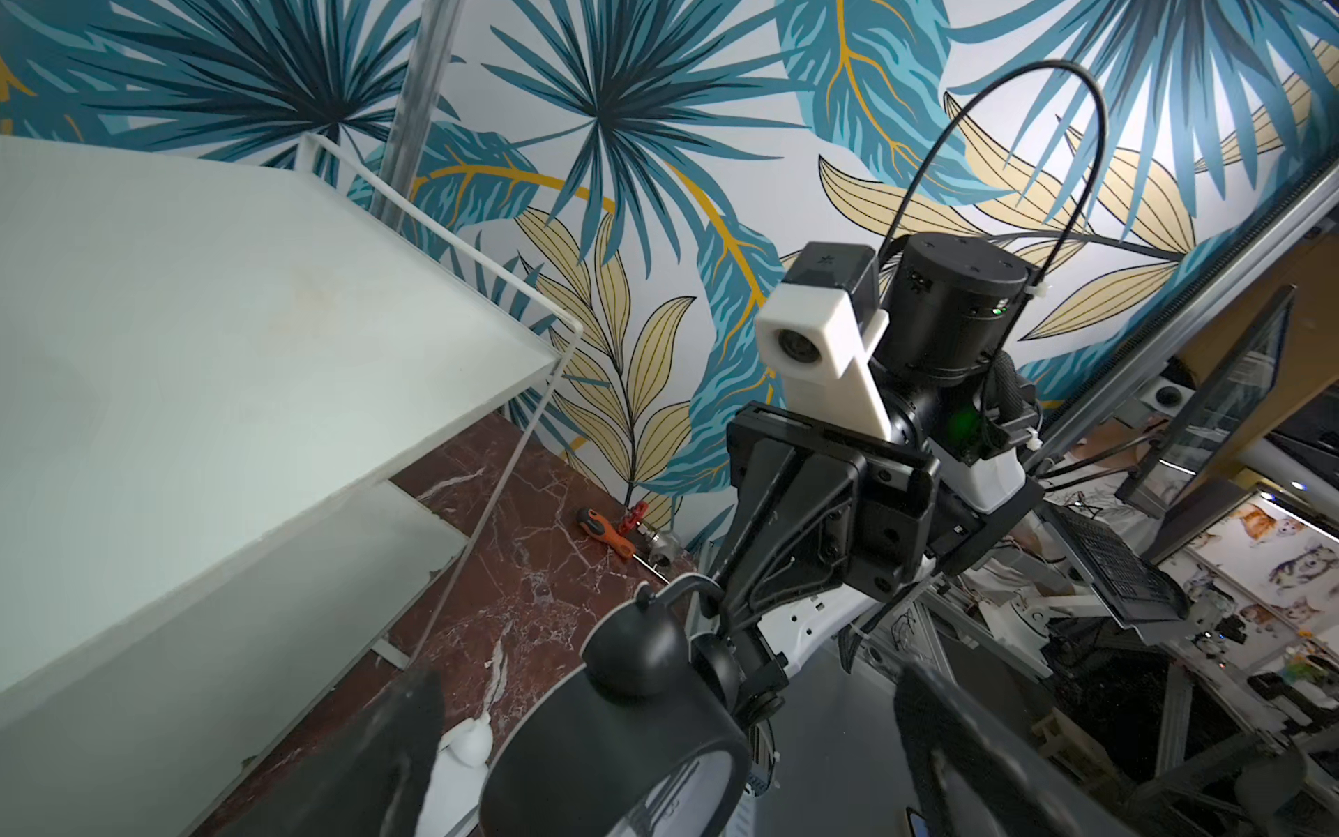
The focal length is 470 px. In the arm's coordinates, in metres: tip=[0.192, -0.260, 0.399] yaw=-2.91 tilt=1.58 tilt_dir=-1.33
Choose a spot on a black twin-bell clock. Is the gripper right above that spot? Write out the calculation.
Black twin-bell clock: pixel (615, 762)
Where the gripper would land: (550, 821)
Offset right in the picture ≈ 0.014 m
Offset up in the picture ≈ 0.016 m
Picture right, in the arm's axes = (cos(yaw), sin(yaw)) = (cos(-2.91), sin(-2.91)) = (-0.973, -0.230)
Picture up, in the arm's axes = (-sin(yaw), cos(yaw)) = (0.230, -0.973)
Move = offset right × picture right + offset up × picture up = 0.014 × (-0.973, -0.230) + 0.016 × (0.230, -0.973) = (-0.010, -0.019) m
Target = tip + move = (0.192, -0.260) + (-0.010, -0.019) = (0.182, -0.279) m
Distance to move = √((-0.010)² + (-0.019)²) = 0.021 m
Lined up (within 0.02 m)? 0.021 ≥ 0.02, so no
